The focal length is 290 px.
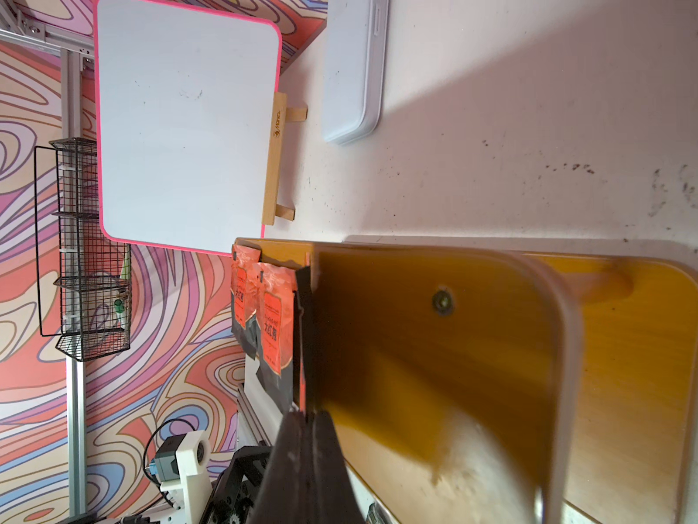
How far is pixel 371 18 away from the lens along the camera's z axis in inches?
12.36

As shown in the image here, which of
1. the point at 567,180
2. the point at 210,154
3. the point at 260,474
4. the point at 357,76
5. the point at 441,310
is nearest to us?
the point at 441,310

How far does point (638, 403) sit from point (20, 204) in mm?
877

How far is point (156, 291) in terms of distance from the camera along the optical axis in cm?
65.8

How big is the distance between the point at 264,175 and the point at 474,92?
0.34 metres

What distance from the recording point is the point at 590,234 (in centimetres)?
19.2

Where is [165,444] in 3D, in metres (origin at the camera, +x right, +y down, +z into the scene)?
(-0.201, 0.186, 0.296)

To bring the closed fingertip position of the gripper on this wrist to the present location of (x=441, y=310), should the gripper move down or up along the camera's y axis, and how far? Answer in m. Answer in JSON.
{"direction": "up", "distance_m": 0.037}

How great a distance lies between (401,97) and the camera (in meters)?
0.31

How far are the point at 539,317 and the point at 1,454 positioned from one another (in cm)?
95.8

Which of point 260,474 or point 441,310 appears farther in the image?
point 260,474

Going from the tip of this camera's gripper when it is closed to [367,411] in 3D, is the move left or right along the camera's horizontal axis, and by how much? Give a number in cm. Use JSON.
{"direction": "right", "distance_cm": 1.9}

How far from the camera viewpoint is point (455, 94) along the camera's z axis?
0.26 m

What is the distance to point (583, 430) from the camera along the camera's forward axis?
0.605 ft

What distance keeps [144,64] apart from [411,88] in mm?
411

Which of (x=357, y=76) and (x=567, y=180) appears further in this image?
(x=357, y=76)

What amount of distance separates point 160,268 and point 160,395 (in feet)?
0.99

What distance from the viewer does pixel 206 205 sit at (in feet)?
1.55

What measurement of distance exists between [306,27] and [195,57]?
0.622ft

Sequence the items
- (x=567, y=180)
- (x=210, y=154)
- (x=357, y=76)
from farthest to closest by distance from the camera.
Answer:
(x=210, y=154)
(x=357, y=76)
(x=567, y=180)

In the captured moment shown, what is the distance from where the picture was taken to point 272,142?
1.484 feet

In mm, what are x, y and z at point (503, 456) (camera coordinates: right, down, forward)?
(40, 47, 82)

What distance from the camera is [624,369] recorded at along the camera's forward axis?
0.17 meters

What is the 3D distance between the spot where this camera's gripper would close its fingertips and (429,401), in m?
0.04

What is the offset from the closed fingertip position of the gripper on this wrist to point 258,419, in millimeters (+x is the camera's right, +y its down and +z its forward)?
(-200, 288, 560)

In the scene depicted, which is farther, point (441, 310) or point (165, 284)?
point (165, 284)

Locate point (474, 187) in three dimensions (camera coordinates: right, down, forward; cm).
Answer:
(9.8, -5.6, 24.8)
